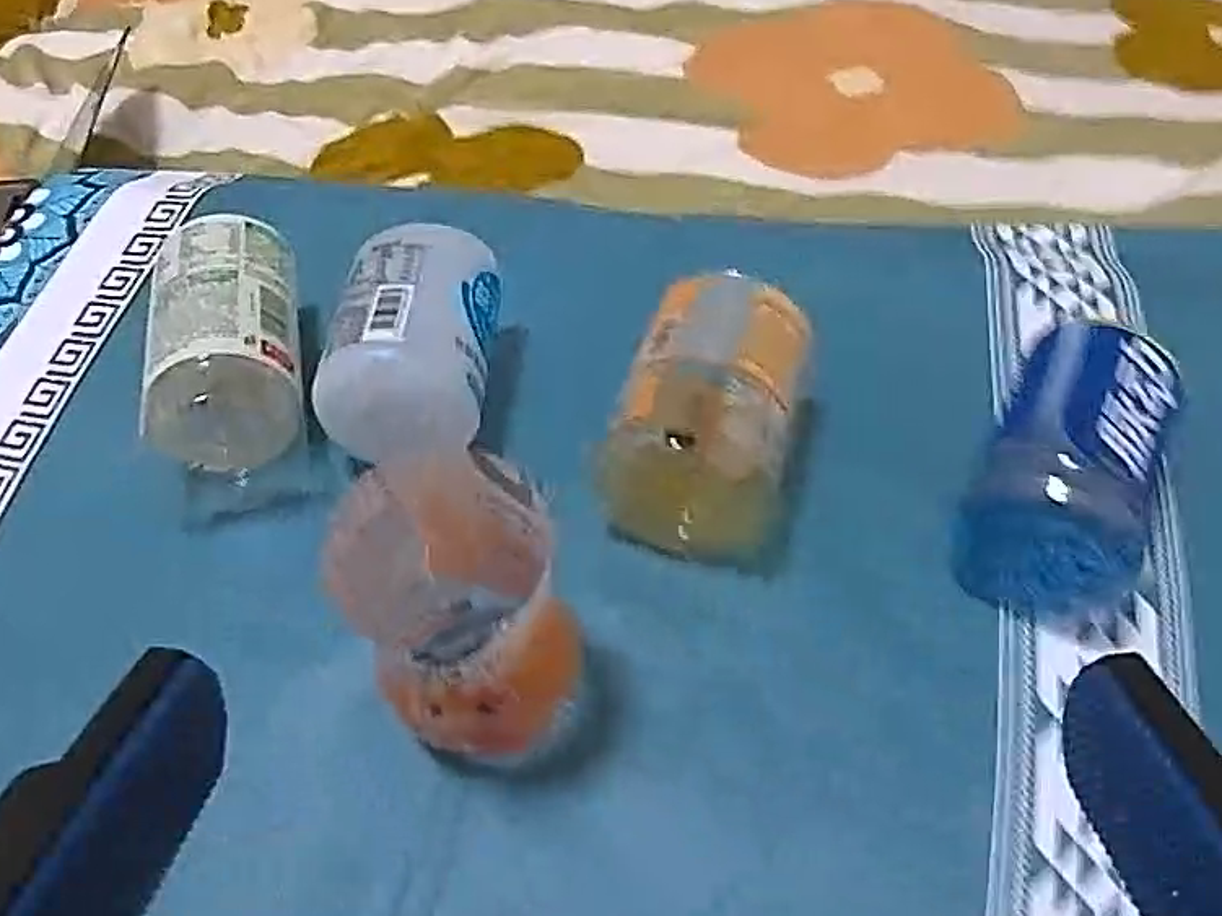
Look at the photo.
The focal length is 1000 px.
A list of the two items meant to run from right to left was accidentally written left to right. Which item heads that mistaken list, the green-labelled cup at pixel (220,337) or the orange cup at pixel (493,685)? the green-labelled cup
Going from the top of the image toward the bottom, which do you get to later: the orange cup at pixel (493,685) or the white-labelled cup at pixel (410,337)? the orange cup
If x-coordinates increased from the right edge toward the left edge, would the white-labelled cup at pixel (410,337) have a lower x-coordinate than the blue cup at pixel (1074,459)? no
